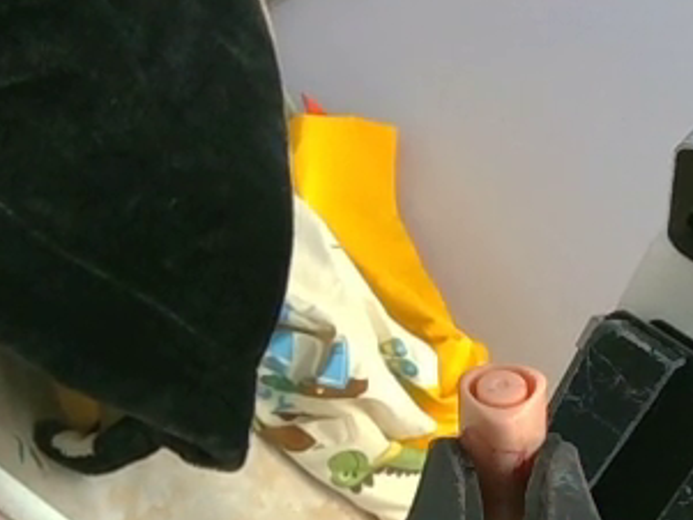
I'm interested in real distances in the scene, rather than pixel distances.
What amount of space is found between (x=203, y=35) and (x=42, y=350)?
11.8cm

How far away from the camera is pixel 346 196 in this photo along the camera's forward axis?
2.521 ft

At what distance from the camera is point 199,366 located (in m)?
0.392

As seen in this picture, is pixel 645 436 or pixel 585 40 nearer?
pixel 645 436

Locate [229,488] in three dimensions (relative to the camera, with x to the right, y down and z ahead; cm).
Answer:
(-5.9, 11.7, 51.7)

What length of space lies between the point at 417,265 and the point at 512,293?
7.9 centimetres

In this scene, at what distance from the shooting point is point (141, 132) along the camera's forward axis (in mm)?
325

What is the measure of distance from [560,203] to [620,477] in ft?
1.860

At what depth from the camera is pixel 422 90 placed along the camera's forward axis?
84.0 centimetres

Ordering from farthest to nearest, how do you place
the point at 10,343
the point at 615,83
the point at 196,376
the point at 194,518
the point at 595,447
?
the point at 615,83 > the point at 194,518 > the point at 196,376 > the point at 10,343 > the point at 595,447

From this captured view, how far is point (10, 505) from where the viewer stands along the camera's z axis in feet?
1.263

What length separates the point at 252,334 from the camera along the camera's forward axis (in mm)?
406

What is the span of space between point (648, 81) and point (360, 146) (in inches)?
9.00

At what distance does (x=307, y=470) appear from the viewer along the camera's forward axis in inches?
22.81

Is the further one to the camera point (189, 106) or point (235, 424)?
point (235, 424)

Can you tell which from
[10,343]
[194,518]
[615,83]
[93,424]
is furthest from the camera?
[615,83]

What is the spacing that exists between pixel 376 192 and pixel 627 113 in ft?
0.673

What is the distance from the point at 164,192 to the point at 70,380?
0.236 ft

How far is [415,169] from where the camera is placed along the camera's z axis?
2.737 ft

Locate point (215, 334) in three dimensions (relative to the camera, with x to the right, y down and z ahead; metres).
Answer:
(-0.048, 0.029, 0.391)

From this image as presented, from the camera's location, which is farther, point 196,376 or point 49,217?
point 196,376

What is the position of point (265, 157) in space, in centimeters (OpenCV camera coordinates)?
(-2.8, -3.7, 38.3)

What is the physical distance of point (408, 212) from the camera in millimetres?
832
